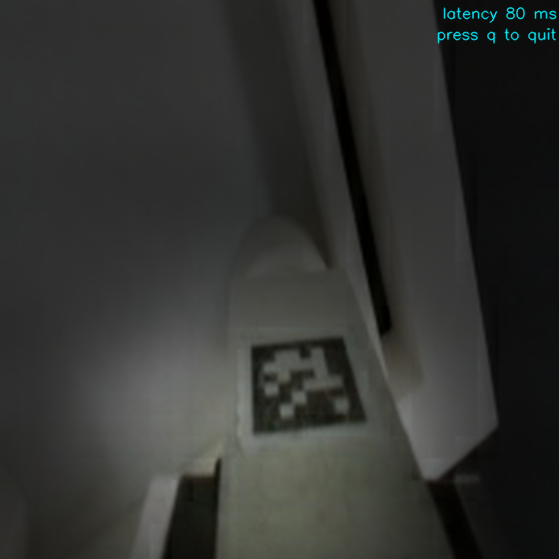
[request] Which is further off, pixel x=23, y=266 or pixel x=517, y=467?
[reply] pixel x=517, y=467
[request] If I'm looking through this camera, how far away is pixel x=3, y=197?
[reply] 13.6 cm or so.
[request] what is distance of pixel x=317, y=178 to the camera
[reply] About 13.5 cm.
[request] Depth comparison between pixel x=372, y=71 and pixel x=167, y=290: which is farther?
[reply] Pixel x=167, y=290 is the farther one.
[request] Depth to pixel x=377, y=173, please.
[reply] Roughly 12.2 cm.
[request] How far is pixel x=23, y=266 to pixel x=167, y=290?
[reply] roughly 4.5 cm
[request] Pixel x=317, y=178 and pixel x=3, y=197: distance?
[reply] The distance is about 9.8 cm.
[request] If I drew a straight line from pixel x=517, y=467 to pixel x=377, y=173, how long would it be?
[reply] About 10.1 cm, straight-line.
